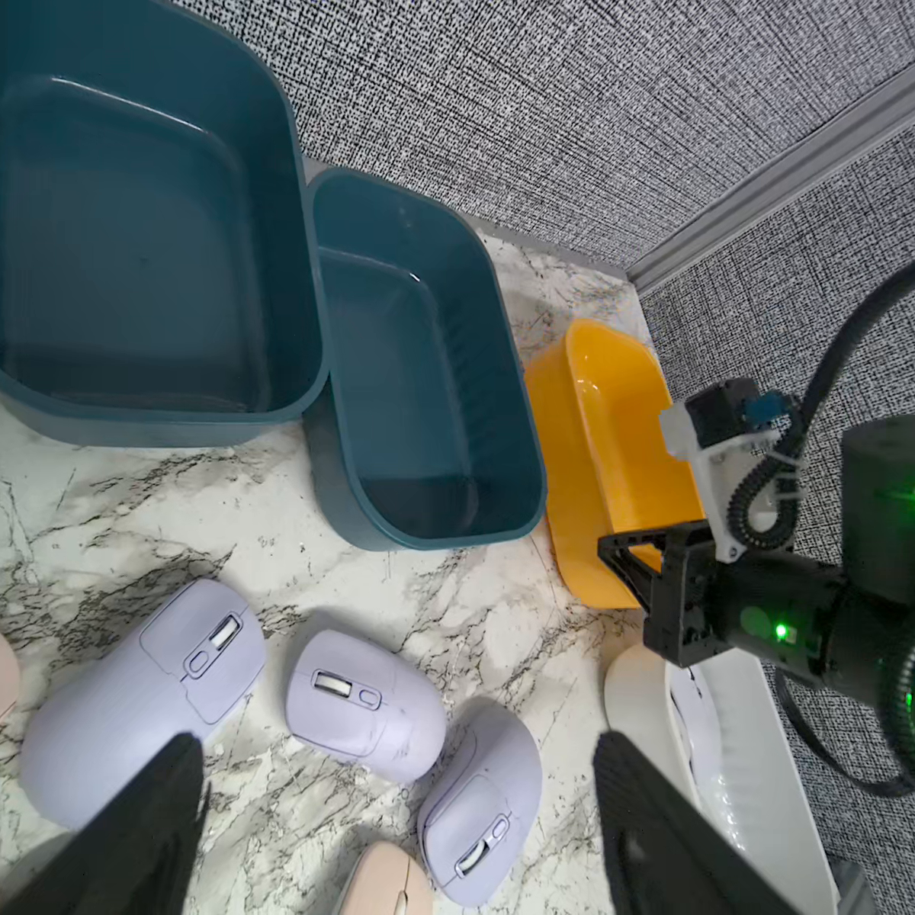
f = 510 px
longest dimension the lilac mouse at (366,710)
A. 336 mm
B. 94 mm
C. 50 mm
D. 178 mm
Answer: B
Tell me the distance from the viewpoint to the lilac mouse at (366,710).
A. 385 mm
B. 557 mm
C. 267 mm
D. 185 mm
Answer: C
